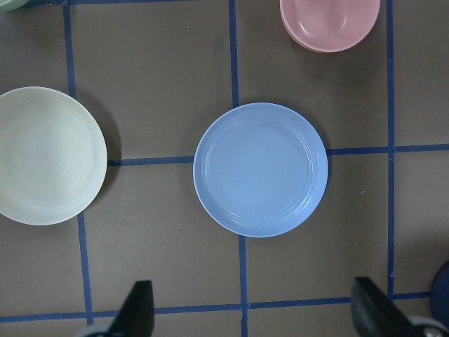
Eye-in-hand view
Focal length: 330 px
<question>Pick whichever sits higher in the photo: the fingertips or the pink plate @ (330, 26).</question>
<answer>the pink plate @ (330, 26)</answer>
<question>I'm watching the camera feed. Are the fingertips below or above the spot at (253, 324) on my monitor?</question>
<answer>above</answer>
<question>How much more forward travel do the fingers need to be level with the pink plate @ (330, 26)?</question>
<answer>35.1 centimetres</answer>
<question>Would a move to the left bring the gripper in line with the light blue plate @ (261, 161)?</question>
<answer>no</answer>
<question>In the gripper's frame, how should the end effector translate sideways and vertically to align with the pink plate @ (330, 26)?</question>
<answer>right by 14.1 centimetres; up by 23.1 centimetres</answer>
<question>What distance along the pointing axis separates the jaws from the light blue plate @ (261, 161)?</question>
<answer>34.5 centimetres</answer>
